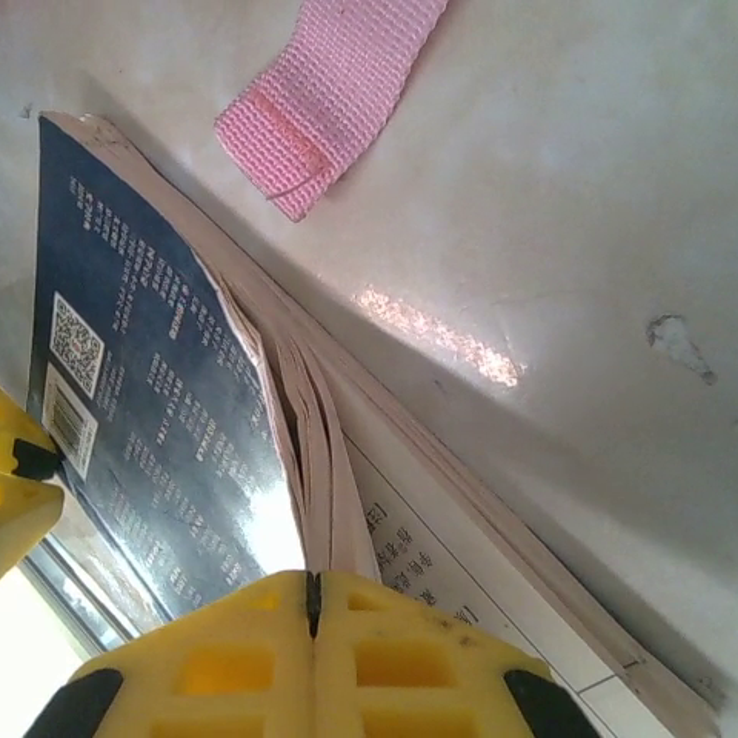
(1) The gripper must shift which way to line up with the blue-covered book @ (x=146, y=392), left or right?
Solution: Left.
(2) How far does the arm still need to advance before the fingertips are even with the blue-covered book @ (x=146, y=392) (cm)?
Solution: ~7.2 cm.
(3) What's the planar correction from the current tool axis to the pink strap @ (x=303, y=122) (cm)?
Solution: Left: 0.2 cm, up: 6.6 cm.
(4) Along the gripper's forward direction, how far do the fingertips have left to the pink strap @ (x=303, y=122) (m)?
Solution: ~0.055 m.
